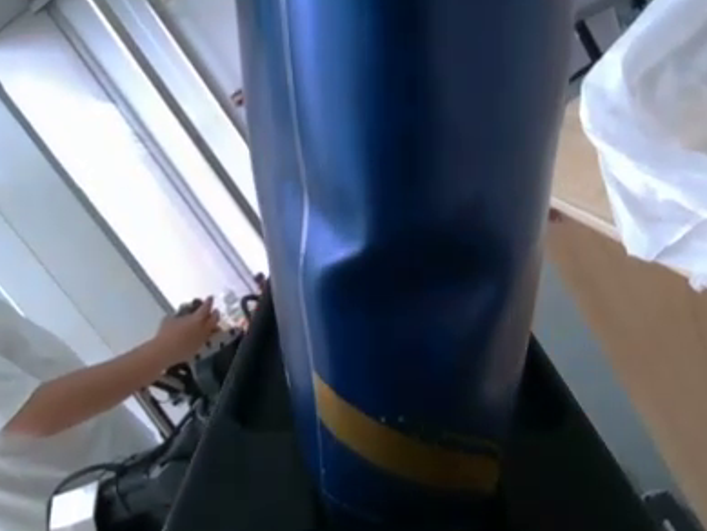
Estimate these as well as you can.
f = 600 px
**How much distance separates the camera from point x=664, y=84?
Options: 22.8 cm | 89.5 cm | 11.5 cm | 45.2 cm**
45.2 cm

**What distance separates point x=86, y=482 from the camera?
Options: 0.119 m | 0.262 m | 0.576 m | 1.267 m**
0.576 m

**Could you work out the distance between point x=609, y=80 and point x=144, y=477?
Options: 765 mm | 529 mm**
529 mm

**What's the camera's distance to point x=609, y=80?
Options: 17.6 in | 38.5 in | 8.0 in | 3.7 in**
17.6 in

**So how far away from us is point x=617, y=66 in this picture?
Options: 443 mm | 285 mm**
443 mm

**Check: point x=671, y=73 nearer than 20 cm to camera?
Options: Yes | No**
No

